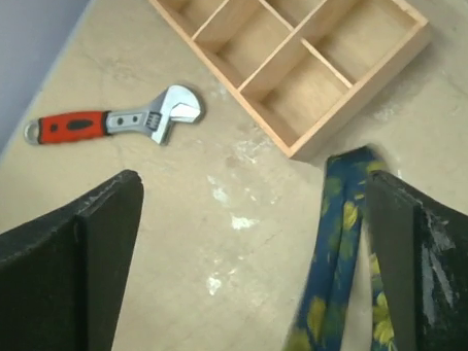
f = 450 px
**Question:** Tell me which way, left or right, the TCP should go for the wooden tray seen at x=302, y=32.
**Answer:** Right.

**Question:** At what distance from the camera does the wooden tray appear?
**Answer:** Roughly 39.9 centimetres.

